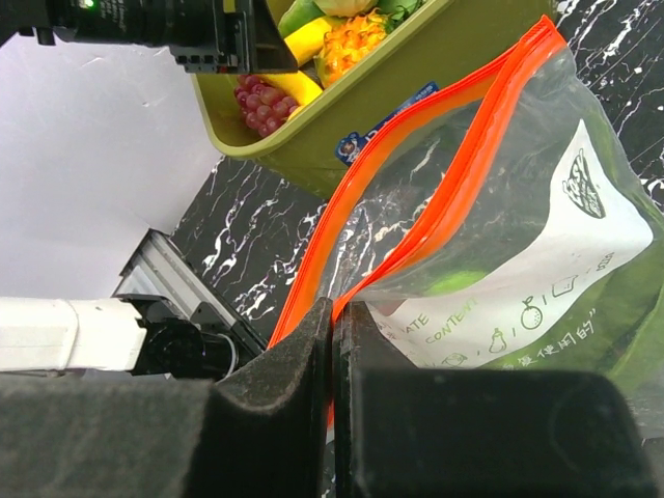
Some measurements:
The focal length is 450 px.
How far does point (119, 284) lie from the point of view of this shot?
Approx. 30.8 inches
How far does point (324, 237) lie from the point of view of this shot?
Approx. 7.5 inches
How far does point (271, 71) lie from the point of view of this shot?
Approx. 16.9 inches
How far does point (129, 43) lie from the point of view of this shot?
Approx. 13.9 inches
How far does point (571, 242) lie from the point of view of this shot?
Approx. 5.8 inches
